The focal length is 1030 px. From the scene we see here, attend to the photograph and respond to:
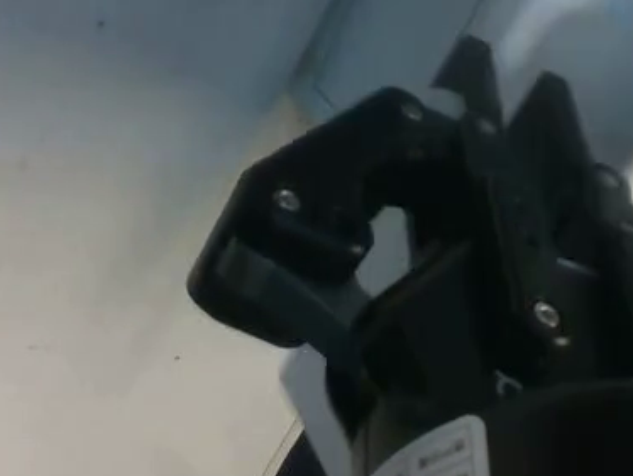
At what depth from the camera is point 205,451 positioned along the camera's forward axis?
35.31 inches

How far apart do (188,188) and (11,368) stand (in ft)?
0.53

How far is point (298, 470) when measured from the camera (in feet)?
3.32

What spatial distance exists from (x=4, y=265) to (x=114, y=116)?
0.11 meters

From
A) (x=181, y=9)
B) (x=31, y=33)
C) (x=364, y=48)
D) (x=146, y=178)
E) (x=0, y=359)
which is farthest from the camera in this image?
(x=0, y=359)

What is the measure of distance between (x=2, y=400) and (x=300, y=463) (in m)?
0.40

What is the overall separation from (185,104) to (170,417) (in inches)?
12.95

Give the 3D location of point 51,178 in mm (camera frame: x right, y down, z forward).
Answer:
(-140, -31, 555)

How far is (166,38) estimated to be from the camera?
1.736ft

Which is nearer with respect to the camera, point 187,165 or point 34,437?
point 187,165

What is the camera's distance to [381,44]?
0.55 m

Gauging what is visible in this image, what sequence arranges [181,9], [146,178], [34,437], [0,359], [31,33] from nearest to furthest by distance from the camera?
1. [31,33]
2. [181,9]
3. [146,178]
4. [0,359]
5. [34,437]

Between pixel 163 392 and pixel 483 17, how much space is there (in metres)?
0.41

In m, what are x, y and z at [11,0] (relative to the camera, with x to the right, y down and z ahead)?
(-0.135, -0.105, 0.466)

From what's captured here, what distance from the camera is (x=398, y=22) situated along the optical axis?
53.8 centimetres

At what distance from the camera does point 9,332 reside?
62.6 centimetres

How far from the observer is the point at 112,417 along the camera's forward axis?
764 millimetres

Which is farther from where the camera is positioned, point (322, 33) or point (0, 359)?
point (0, 359)

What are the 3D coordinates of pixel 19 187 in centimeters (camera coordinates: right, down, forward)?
(-15.4, -2.6, 54.7)

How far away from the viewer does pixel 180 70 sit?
55.0 cm

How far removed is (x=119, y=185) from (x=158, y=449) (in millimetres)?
326

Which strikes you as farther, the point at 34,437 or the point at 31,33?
the point at 34,437

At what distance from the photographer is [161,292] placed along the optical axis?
26.90 inches
